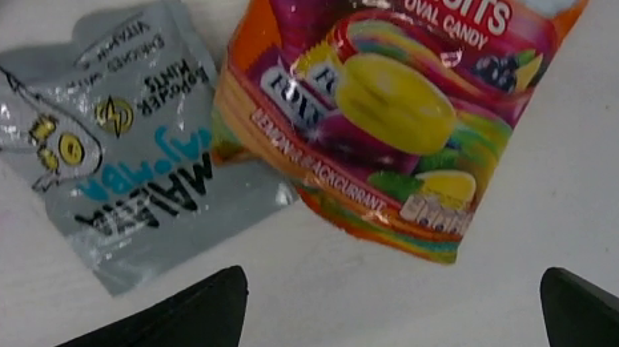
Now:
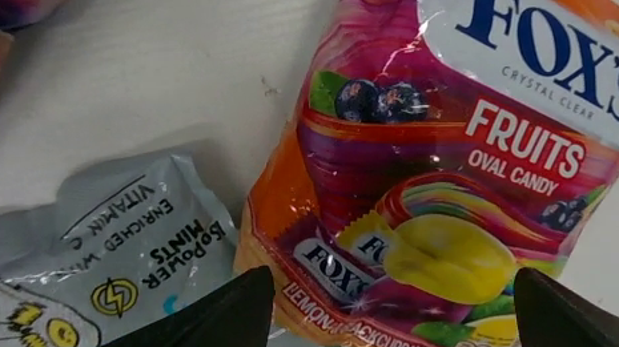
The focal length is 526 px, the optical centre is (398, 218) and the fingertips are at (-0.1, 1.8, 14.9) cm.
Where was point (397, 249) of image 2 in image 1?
[347, 85]
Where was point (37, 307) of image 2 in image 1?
[52, 122]
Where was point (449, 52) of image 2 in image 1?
out of view
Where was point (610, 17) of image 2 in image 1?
out of view
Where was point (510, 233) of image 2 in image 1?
[448, 83]
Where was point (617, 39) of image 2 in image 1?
out of view
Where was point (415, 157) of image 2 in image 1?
out of view
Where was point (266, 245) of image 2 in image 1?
[239, 78]
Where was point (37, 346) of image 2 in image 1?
[51, 162]
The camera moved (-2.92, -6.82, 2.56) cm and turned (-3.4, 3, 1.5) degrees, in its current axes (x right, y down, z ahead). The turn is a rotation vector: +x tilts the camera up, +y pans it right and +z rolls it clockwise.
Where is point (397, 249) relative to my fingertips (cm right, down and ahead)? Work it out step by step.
In image 1: (347, 85)
Lens distortion: small
Corrected for the turn = (347, 85) rotated by (3.4, -3, -1.5) degrees = (314, 52)
Shift in y = 52 - 249 = -197 px
Pixels from centre = 52 - 218 = -166 px
Depth = (focal length × move down - pixels from centre × move ahead) / shift = (526 × (-6.82) - (-166) × 2.56) / (-197) = (-3587.32 - (-424.96)) / (-197) = -3162.36 / (-197) = 16.1 cm
Right of the camera = (x - centre x) × depth / focal length = (397 - 398) × 16.1 / 526 = 0.0 cm
Down from the camera = (y - centre y) × depth / focal length = (249 - 218) × 16.1 / 526 = 0.9 cm
From the fingertips = (right, down, depth) - fingertips = (0.0, 0.9, 16.1) - (-0.1, 1.8, 14.9) = (0.1, -0.9, 1.2) cm
Would the fingertips close on that exact spot? maybe
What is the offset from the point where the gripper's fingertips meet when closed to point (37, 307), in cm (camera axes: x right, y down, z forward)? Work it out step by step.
In image 1: (52, 122)
Lens distortion: small
Corrected for the turn = (52, 122) rotated by (3.4, -3, -1.5) degrees = (3, 95)
Shift in y = 95 - 307 = -212 px
Pixels from centre = 95 - 218 = -123 px
Depth = (focal length × move down - pixels from centre × move ahead) / shift = (526 × (-6.82) - (-123) × 2.56) / (-212) = (-3587.32 - (-314.88)) / (-212) = -3272.44 / (-212) = 15.4 cm
Right of the camera ≈ -10.7 cm
Down from the camera ≈ 2.7 cm
From the fingertips = (right, down, depth) - fingertips = (-10.7, 2.7, 15.4) - (-0.1, 1.8, 14.9) = (-10.6, 0.9, 0.5) cm
Would the fingertips close on that exact spot? no
